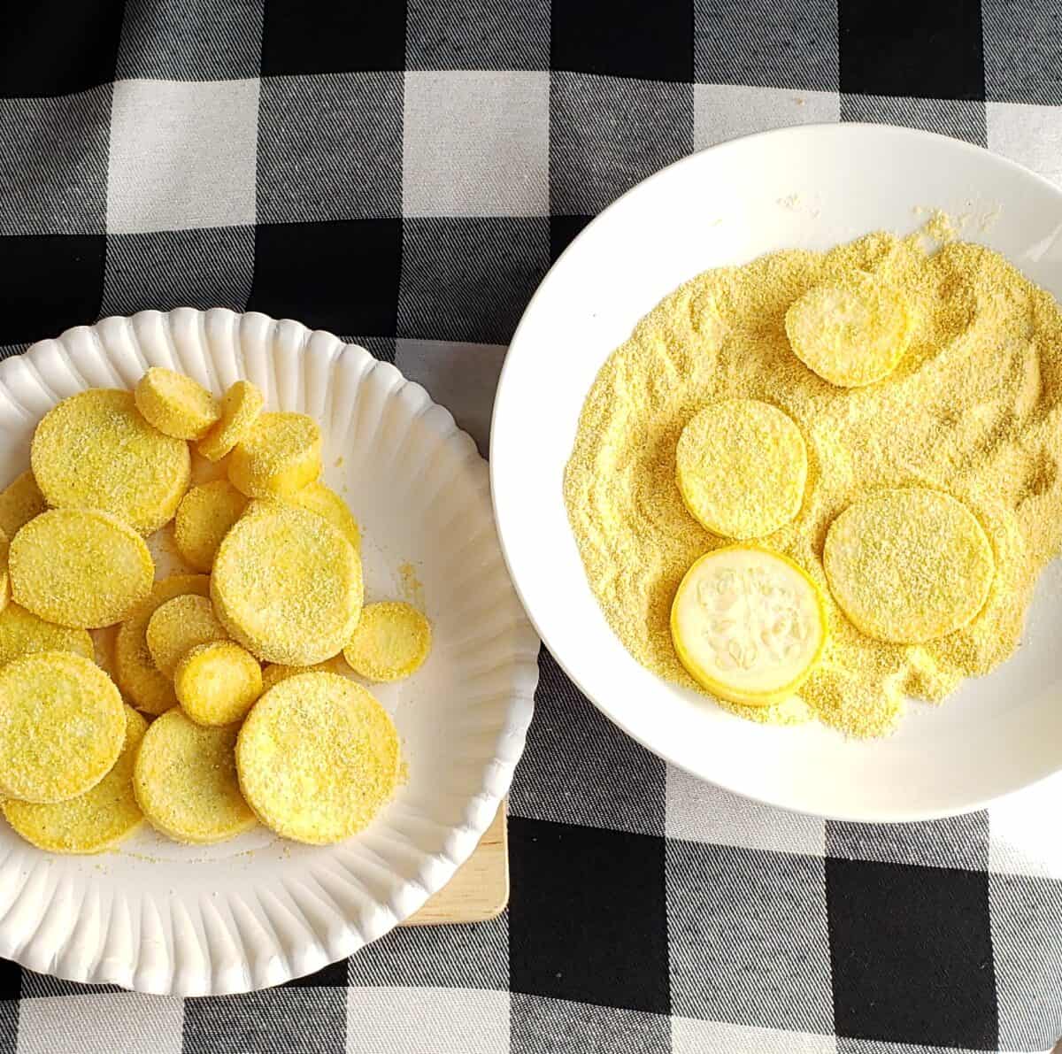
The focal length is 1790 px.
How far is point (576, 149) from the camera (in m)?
0.667
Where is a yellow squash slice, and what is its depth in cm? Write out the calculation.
Position in the image: (908, 565)
Opposite edges: (823, 550), (991, 578)
Apparent size = √((991 − 823)² + (578 − 550)²) = 170 px
Physical size ≈ 5.6 cm
Distance from the camera = focal length × physical size / apparent size = 1790 × 5.6 / 170 = 59.0 cm
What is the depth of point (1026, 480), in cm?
59.8
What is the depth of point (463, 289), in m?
0.658
